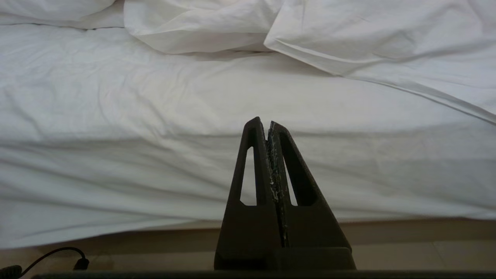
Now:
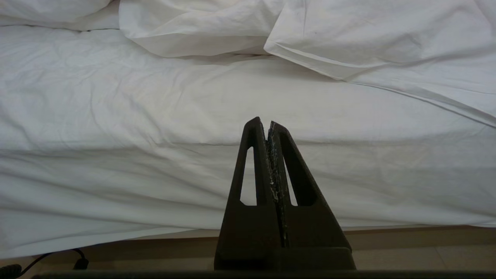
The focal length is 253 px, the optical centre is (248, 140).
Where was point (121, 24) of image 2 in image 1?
[126, 22]
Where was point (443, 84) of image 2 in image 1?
[436, 79]
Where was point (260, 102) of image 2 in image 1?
[260, 97]
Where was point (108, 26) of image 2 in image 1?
[113, 24]
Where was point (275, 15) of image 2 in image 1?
[274, 13]
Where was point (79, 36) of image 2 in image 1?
[85, 34]
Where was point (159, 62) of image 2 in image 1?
[163, 58]
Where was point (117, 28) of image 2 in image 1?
[122, 26]
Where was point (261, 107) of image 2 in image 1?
[261, 101]
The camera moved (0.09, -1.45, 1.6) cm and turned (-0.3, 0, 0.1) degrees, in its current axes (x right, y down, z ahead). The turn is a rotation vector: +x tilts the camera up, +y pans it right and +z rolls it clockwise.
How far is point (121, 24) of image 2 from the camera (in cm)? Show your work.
Match in image 1: (126, 22)
Lens distortion: small
Without the rotation = (126, 22) rotated by (0.3, 0, -0.1) degrees = (125, 21)
Disparity in x = 125 - 121 = 4 px, too small to triangulate
Depth by eye ≈ 53.2 cm
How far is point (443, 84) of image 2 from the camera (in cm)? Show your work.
Match in image 1: (436, 79)
Lens distortion: small
Without the rotation = (436, 79) rotated by (0.3, 0, -0.1) degrees = (436, 77)
Disparity in x = 436 - 443 = -7 px, too small to triangulate
Depth by eye ≈ 38.1 cm
